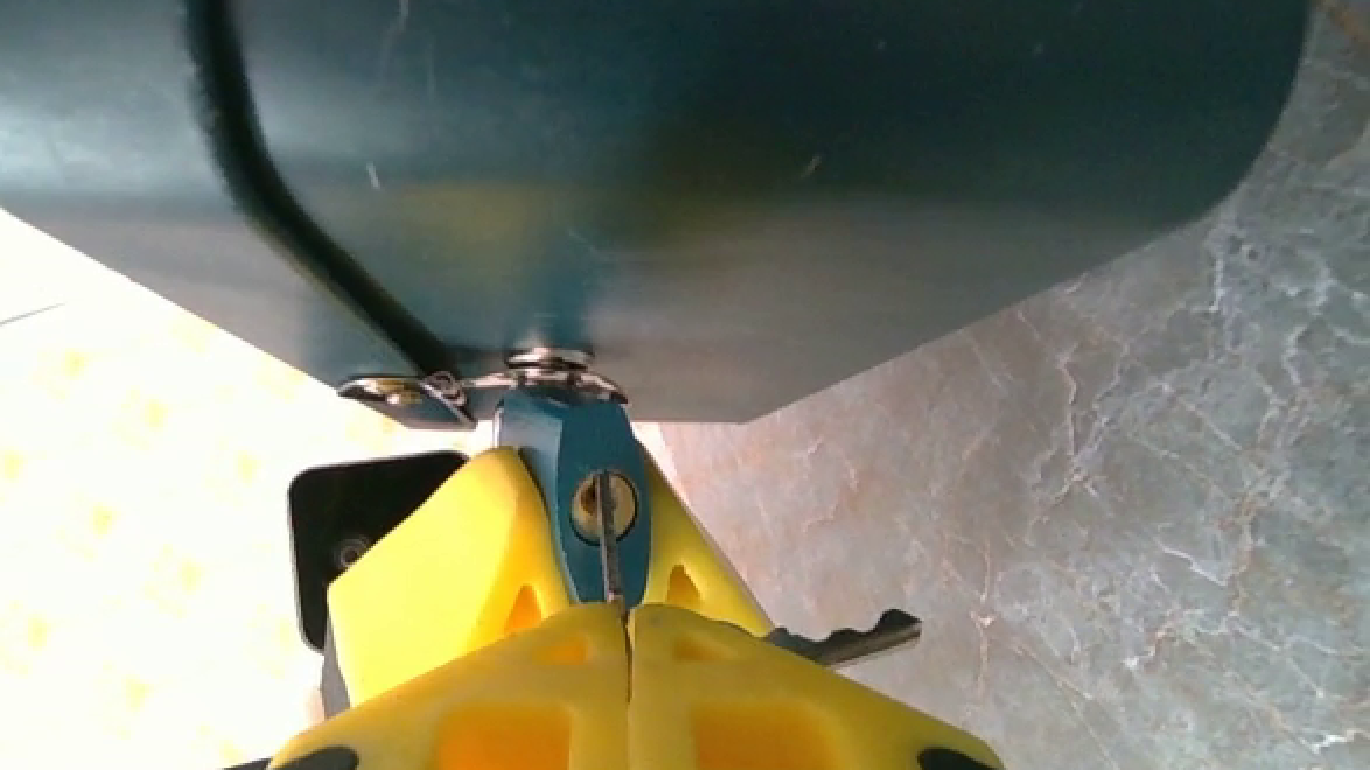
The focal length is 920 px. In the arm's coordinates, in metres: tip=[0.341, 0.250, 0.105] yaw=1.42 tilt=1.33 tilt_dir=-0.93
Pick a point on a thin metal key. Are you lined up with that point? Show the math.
Thin metal key: at (612, 556)
Spot straight below the gripper: (1368, 364)
Error right in the image ≈ -0.010 m
Error up in the image ≈ -0.009 m
Image right, in the arm's axes = (cos(yaw), sin(yaw)) = (cos(1.42), sin(1.42)) = (0.150, 0.989)
Image up, in the arm's axes = (-sin(yaw), cos(yaw)) = (-0.989, 0.150)
Move = error right × image right + error up × image up = -0.010 × (0.150, 0.989) + (-0.009) × (-0.989, 0.150) = (0.007, -0.011) m
New position = tip + move = (0.341, 0.250) + (0.007, -0.011) = (0.348, 0.239) m
Length of the move = √(0.007² + (-0.011)²) = 0.013 m
Lined up (within 0.02 m)? 0.013 < 0.02, so yes
